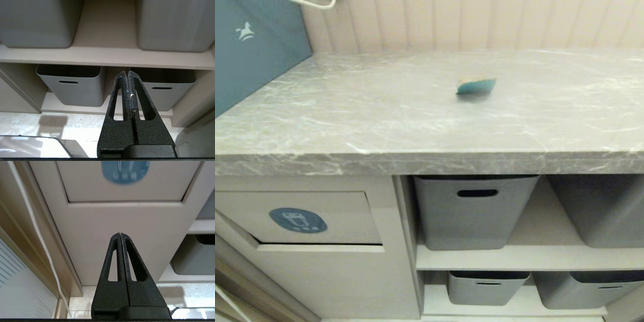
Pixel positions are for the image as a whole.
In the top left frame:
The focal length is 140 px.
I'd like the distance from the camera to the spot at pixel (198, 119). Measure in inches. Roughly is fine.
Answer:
I'd estimate 25 in.
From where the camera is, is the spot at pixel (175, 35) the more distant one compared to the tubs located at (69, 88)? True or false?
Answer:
False.
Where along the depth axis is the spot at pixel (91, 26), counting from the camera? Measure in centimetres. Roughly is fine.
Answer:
I'd estimate 54 cm.
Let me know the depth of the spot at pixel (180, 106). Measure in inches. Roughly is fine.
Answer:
Close to 26 in.
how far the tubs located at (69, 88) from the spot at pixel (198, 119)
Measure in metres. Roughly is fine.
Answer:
Looks like 0.59 m.
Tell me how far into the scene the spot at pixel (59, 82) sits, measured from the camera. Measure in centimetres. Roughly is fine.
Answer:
It's 59 cm away.
